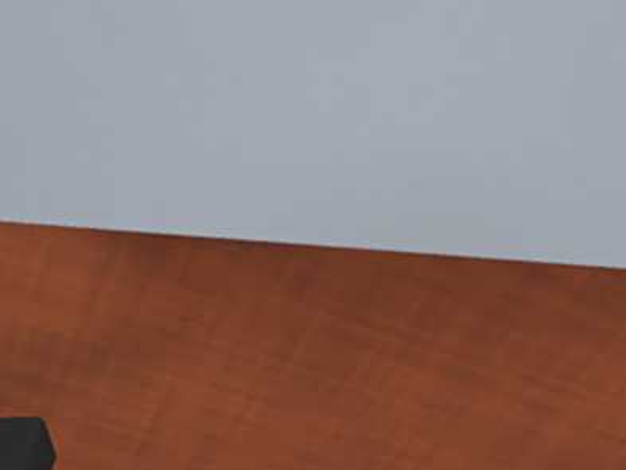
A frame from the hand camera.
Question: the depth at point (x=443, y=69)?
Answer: 10.0 centimeters

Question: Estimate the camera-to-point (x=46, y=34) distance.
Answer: 9.9 centimeters

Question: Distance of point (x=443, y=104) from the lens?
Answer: 10.2 centimeters

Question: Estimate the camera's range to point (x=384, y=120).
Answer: 10.4 centimeters

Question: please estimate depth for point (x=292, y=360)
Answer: 19.8 centimeters

